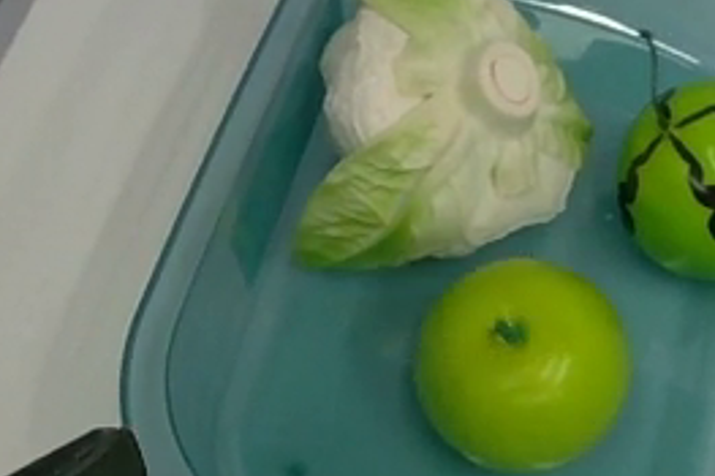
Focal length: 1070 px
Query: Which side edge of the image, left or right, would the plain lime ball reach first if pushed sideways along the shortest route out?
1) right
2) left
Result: 1
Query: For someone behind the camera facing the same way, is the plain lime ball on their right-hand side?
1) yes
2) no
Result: 1
